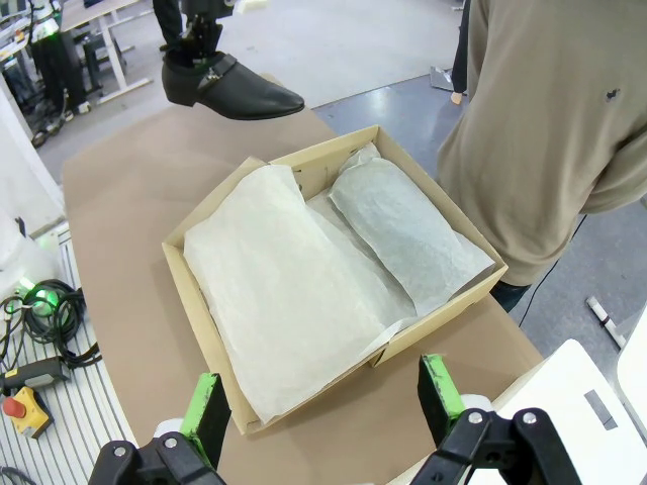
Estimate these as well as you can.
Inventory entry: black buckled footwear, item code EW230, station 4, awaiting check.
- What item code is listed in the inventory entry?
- The item code listed is EW230.
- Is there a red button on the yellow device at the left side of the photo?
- Yes, there is.
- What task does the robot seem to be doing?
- Packing a shoe into a box
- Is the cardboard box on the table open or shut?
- Open
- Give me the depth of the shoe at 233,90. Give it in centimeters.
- 57.0 cm.
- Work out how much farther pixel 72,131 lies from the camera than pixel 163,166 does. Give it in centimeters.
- 146.7 cm.
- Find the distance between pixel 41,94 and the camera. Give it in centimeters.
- 227.3 cm.
